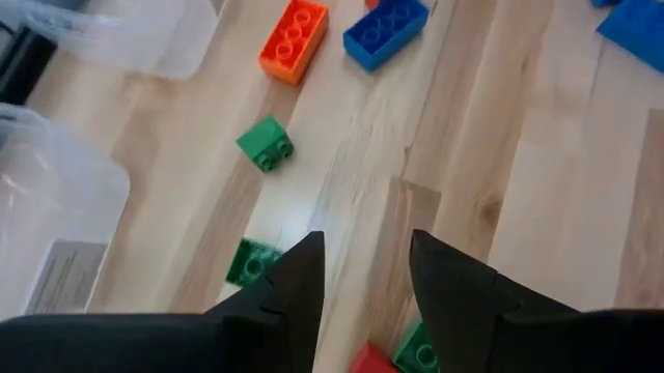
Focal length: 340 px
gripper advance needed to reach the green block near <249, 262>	10 centimeters
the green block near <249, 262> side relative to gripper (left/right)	left
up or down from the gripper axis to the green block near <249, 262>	down
